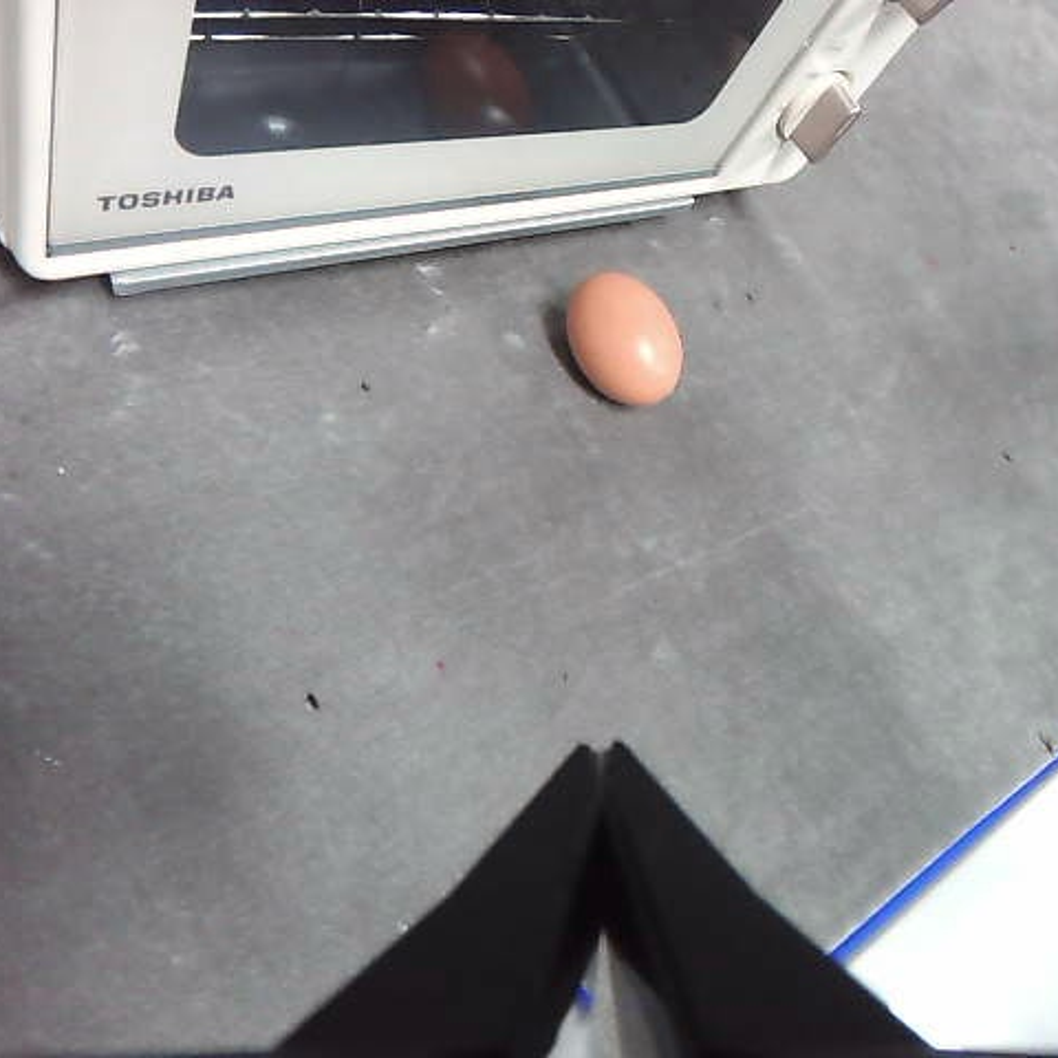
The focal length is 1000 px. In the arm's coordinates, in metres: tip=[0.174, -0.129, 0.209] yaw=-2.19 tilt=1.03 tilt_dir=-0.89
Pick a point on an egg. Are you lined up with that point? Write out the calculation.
Egg: at (624, 338)
Where the gripper would land, going straight down: (318, 1027)
Offset right in the image ≈ 0.075 m
Offset up in the image ≈ 0.248 m
Image right, in the arm's axes = (cos(yaw), sin(yaw)) = (cos(-2.19), sin(-2.19)) = (-0.580, -0.814)
Image up, in the arm's axes = (-sin(yaw), cos(yaw)) = (0.814, -0.580)
Move = offset right · image right + offset up · image up = 0.075 · (-0.580, -0.814) + 0.248 · (0.814, -0.580) = (0.158, -0.205) m
New position = tip + move = (0.174, -0.129) + (0.158, -0.205) = (0.332, -0.334) m
Distance to move = √(0.158² + (-0.205)²) = 0.259 m
Lined up (within 0.02 m)? 0.259 ≥ 0.02, so no
